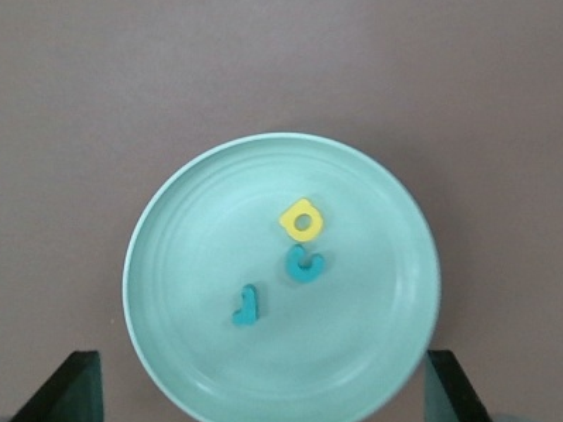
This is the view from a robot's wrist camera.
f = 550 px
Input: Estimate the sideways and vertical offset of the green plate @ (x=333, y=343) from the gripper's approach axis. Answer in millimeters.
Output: right 33 millimeters, then down 81 millimeters
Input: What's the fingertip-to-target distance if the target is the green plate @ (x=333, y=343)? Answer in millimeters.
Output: 213 millimeters
